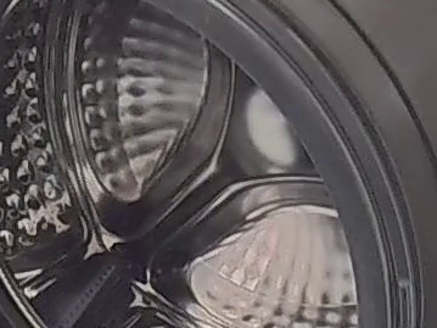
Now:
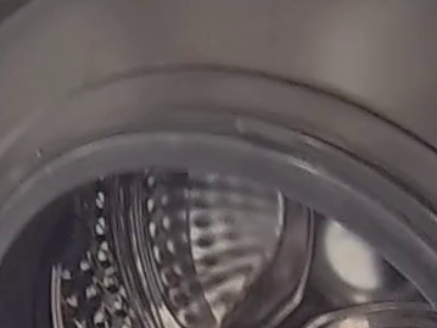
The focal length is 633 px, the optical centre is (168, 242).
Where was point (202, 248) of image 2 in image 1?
[132, 114]
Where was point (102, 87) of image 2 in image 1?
out of view
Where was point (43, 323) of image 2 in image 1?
out of view
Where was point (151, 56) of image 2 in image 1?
out of view
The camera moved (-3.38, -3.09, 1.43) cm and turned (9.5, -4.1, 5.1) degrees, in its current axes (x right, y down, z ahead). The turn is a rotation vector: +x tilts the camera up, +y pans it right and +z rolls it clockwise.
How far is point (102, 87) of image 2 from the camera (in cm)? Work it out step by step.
Same point in image 1: out of view, so can't triangulate
Depth by eye: about 26.0 cm
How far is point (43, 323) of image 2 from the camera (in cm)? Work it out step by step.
Same point in image 1: out of view, so can't triangulate
Depth by eye: about 41.2 cm
